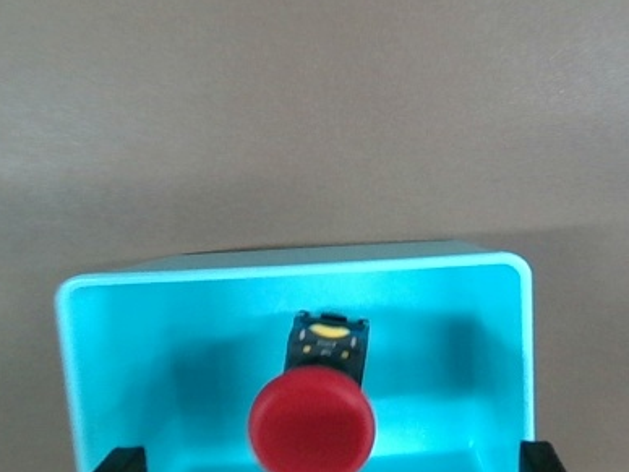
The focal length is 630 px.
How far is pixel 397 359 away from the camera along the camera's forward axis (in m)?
0.260

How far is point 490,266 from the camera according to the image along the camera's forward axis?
21.6 cm

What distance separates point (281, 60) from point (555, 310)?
15.1cm

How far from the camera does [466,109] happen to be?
0.801ft

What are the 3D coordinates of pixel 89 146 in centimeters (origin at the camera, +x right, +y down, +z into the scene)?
(-8.8, -3.6, 25.8)

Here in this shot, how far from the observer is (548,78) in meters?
0.240

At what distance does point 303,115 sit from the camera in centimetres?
25.0

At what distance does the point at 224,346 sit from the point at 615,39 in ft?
0.657

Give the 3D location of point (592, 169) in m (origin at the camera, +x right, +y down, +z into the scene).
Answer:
(0.113, -0.027, 0.244)

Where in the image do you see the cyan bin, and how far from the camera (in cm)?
[292, 268], 18.8 cm

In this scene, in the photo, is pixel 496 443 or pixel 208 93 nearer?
pixel 496 443

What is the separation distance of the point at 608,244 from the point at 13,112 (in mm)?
245

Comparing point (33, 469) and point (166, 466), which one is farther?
point (33, 469)

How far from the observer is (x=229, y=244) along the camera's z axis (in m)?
0.260

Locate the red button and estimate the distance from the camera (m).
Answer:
(313, 429), 0.184 m

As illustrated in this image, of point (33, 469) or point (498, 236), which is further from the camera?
point (33, 469)

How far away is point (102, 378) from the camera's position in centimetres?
21.3

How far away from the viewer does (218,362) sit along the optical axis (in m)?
0.267

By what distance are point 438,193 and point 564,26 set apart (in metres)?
0.082
